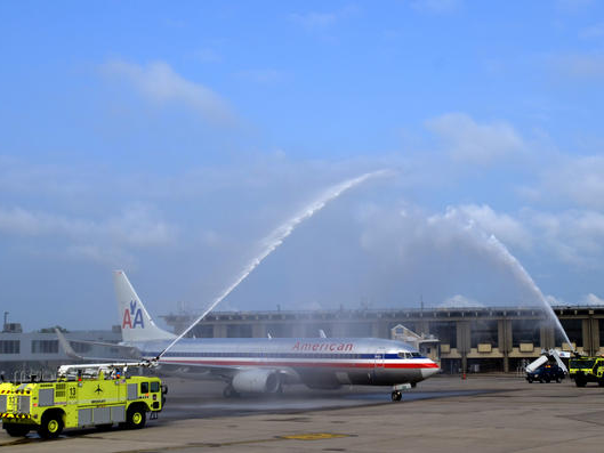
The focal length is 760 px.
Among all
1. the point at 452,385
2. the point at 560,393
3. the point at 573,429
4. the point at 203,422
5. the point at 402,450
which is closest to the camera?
the point at 402,450

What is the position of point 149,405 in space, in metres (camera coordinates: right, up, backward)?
(-7.00, -8.22, -35.08)

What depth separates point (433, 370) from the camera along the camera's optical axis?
164 feet

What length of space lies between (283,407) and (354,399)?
766 centimetres

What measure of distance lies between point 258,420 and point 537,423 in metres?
13.2

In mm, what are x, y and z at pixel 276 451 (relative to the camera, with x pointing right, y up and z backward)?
(-832, -7469, -25333)

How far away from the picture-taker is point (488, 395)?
53.6m

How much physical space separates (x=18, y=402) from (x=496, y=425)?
19578 millimetres

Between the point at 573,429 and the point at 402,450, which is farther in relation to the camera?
the point at 573,429

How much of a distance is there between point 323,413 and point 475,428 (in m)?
11.5

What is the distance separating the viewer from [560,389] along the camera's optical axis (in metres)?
59.6

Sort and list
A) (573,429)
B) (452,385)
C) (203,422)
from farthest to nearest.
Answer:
(452,385), (203,422), (573,429)

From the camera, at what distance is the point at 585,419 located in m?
34.1

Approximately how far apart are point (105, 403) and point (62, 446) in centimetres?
483

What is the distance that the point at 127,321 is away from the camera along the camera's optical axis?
228 feet

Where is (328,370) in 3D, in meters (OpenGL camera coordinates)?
(1.86, -10.18, -53.88)

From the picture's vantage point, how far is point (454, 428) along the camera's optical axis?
1226 inches

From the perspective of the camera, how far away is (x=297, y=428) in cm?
3292

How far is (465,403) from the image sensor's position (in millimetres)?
45621

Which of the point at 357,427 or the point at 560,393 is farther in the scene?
the point at 560,393

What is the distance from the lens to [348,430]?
103ft

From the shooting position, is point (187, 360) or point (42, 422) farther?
point (187, 360)

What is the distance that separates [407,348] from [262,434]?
2246 cm
